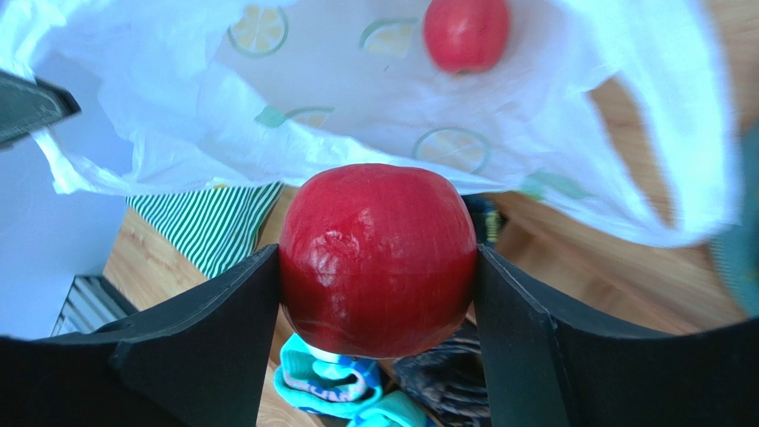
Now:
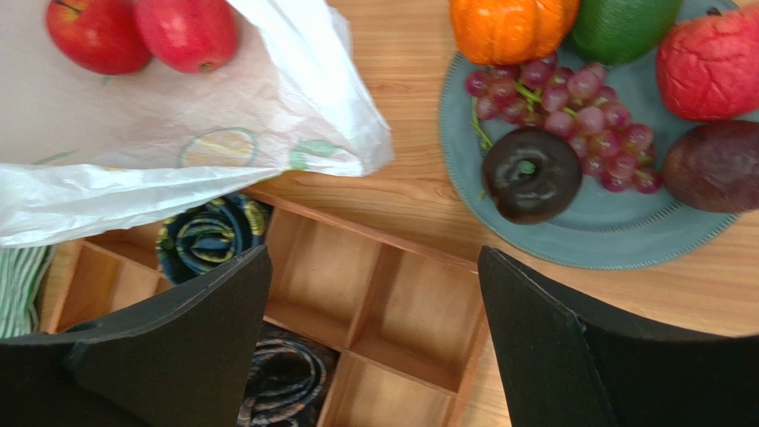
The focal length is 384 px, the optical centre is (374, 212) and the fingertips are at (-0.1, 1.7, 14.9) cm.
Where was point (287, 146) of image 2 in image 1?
[523, 169]
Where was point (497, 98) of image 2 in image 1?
out of view
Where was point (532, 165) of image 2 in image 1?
out of view
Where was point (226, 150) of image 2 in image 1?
[457, 151]
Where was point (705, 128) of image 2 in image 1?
out of view
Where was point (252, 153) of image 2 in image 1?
[482, 162]
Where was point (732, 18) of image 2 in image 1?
out of view
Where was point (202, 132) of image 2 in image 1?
[438, 125]
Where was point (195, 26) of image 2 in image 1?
[478, 34]
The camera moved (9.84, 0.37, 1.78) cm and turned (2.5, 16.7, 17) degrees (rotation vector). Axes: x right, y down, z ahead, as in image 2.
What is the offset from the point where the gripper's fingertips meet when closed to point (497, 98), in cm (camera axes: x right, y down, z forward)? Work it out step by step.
In image 1: out of view, so can't triangulate
Depth ≈ 26.2 cm
Right of the camera = (x − centre x) × depth ÷ focal length = (497 − 374) × 26.2 ÷ 384 = 8.4 cm
Down from the camera = (y − centre y) × depth ÷ focal length = (98 − 212) × 26.2 ÷ 384 = -7.8 cm
Offset = (right, down, depth) − fingertips = (8.4, -7.8, 26.2) − (-0.1, 1.7, 14.9) = (8.5, -9.5, 11.3) cm
Between the fingers? no
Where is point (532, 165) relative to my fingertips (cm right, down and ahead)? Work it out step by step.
In image 1: out of view, so can't triangulate
Depth ≈ 23.0 cm
Right of the camera = (x − centre x) × depth ÷ focal length = (532 − 374) × 23.0 ÷ 384 = 9.5 cm
Down from the camera = (y − centre y) × depth ÷ focal length = (165 − 212) × 23.0 ÷ 384 = -2.8 cm
Offset = (right, down, depth) − fingertips = (9.5, -2.8, 23.0) − (-0.1, 1.7, 14.9) = (9.6, -4.5, 8.1) cm
Between the fingers? no
